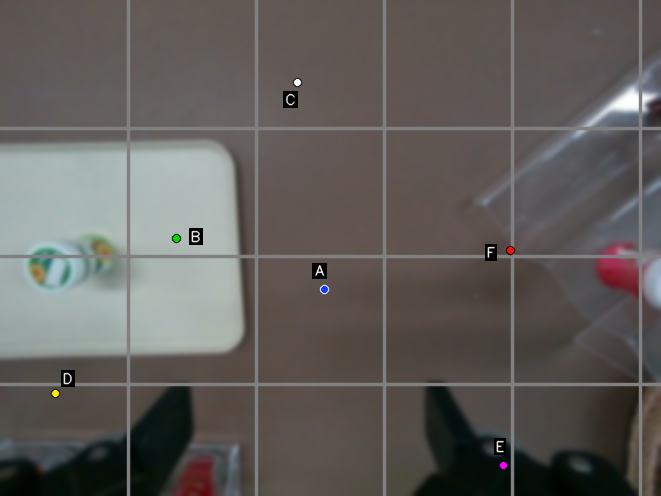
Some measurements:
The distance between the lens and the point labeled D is 53.2 centimeters.
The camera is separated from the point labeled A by 51.7 centimeters.
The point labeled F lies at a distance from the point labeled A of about 24.6 centimeters.
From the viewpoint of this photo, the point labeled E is 8.9 centimeters away.
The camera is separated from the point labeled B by 50.0 centimeters.
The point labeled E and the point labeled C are 46.7 centimeters apart.
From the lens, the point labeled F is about 51.3 centimeters away.
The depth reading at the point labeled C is 47.5 centimeters.
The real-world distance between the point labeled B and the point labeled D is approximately 27.6 centimeters.
